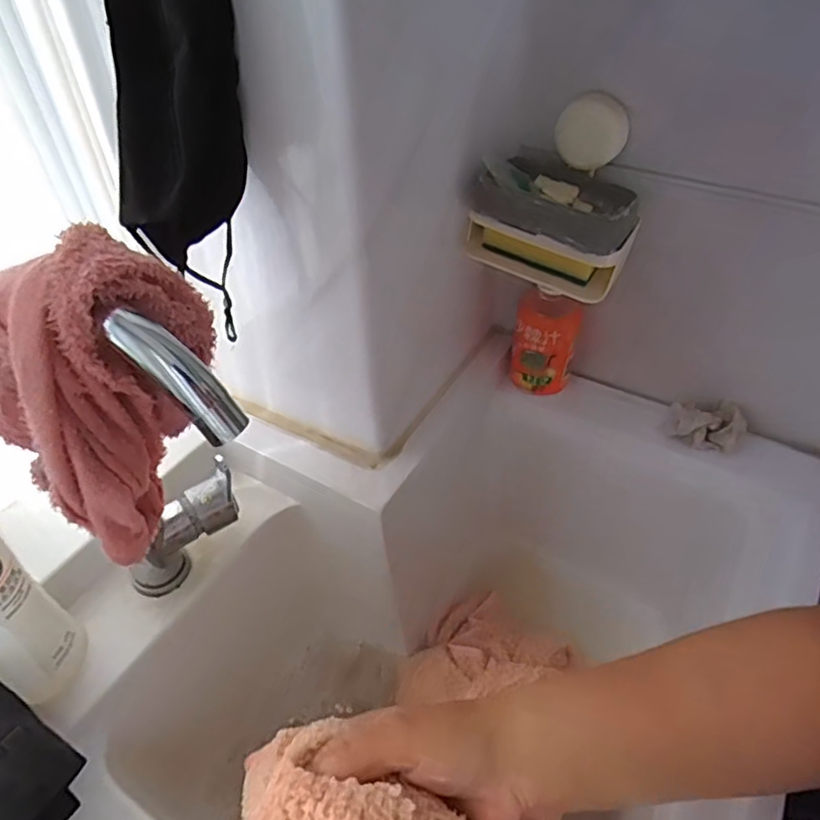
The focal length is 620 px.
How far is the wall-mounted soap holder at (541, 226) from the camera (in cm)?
52.7
